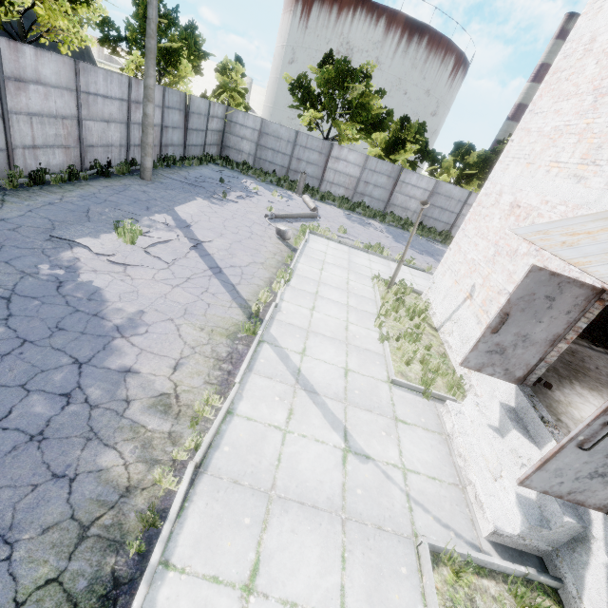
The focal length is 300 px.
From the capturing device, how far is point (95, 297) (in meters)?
6.19

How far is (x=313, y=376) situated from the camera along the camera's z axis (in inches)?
241

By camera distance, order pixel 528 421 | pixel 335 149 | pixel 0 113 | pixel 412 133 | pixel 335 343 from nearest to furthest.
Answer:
pixel 528 421 < pixel 335 343 < pixel 0 113 < pixel 335 149 < pixel 412 133

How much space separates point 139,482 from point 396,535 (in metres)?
3.36

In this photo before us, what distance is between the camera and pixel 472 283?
27.9ft

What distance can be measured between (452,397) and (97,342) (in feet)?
23.3

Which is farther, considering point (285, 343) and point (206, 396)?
point (285, 343)

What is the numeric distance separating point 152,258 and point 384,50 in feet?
281

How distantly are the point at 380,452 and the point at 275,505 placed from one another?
6.63 feet

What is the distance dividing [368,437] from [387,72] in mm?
88578

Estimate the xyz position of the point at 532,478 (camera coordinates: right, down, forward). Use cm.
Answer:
(277, 211, 368)

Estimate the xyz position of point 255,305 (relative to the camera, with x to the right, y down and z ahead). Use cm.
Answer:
(-118, 3, 732)

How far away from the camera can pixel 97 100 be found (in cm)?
1190

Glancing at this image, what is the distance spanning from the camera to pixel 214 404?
16.0 feet

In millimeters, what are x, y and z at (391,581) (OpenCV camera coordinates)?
(1030, 3256, 3562)

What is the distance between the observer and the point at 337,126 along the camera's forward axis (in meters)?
24.3

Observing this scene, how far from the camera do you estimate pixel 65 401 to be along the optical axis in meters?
4.21

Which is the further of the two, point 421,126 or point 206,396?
point 421,126

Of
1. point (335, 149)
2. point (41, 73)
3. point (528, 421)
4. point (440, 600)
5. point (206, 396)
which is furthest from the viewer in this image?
point (335, 149)

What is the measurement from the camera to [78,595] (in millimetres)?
2760

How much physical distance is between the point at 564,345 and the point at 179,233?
1031 cm

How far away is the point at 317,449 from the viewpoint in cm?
475

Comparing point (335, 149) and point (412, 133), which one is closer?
point (335, 149)
